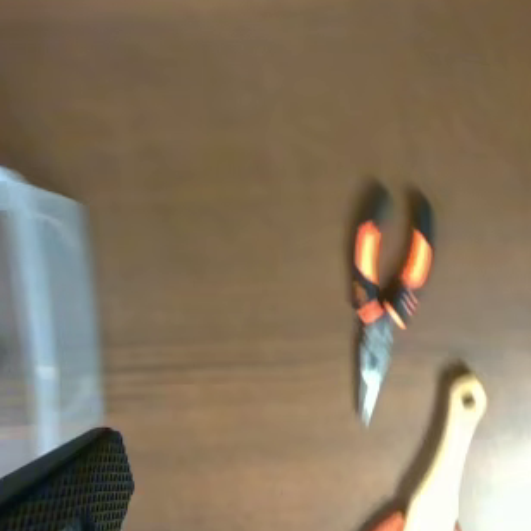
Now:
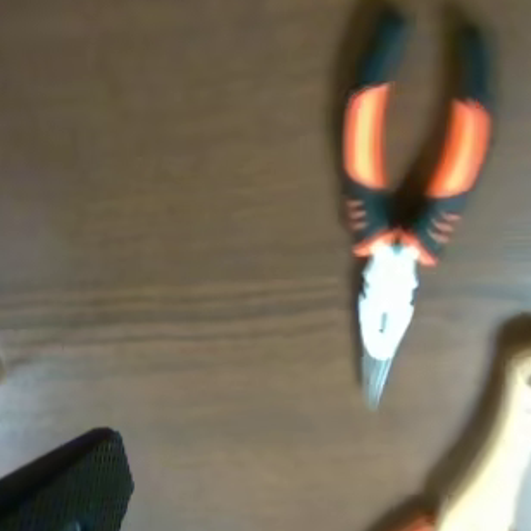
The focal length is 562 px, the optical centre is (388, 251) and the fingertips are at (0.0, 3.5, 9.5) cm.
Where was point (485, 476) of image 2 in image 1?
[435, 470]
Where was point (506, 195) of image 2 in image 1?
[444, 290]
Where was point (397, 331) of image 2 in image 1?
[382, 370]
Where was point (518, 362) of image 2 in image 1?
[454, 389]
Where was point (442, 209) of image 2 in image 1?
[409, 293]
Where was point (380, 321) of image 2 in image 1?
[372, 361]
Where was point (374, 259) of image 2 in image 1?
[370, 319]
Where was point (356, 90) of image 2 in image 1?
[363, 224]
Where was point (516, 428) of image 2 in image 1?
[453, 436]
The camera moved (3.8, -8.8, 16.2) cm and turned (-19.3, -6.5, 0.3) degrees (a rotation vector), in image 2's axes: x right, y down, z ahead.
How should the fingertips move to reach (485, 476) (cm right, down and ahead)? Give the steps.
In image 1: (435, 470)
Lens distortion: small
Corrected for the turn = (435, 470) rotated by (19.3, 6.5, -0.3) degrees = (496, 272)
Shift in y = 272 - 476 = -204 px
Pixels from centre = 272 - 251 = 21 px
Depth = (focal length * move down - pixels from centre * move ahead) / shift = (562 * (-8.8) - 21 * 16.2) / (-204) = (-4945.6 - 340.2) / (-204) = -5285.8 / (-204) = 25.9 cm
Right of the camera = (x - centre x) * depth / focal length = (485 - 388) * 25.9 / 562 = 4.5 cm
Down from the camera = (y - centre y) * depth / focal length = (476 - 251) * 25.9 / 562 = 10.4 cm
From the fingertips = (right, down, depth) - fingertips = (4.5, 10.4, 25.9) - (0.0, 3.5, 9.5) = (4.5, 6.9, 16.4) cm
If I closed now, would that point be between the fingertips? no
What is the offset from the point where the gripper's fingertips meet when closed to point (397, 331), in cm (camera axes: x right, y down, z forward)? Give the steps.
In image 1: (382, 370)
Lens distortion: small
Corrected for the turn = (382, 370) rotated by (19.3, 6.5, -0.3) degrees = (446, 178)
Shift in y = 178 - 331 = -153 px
Pixels from centre = 178 - 251 = -73 px
Depth = (focal length * move down - pixels from centre * move ahead) / shift = (562 * (-8.8) - (-73) * 16.2) / (-153) = (-4945.6 - (-1182.6)) / (-153) = -3763 / (-153) = 24.6 cm
Right of the camera = (x - centre x) * depth / focal length = (397 - 388) * 24.6 / 562 = 0.4 cm
Down from the camera = (y - centre y) * depth / focal length = (331 - 251) * 24.6 / 562 = 3.5 cm
From the fingertips = (right, down, depth) - fingertips = (0.4, 3.5, 24.6) - (0.0, 3.5, 9.5) = (0.4, 0.0, 15.1) cm
If I closed now, would that point be between the fingertips? no
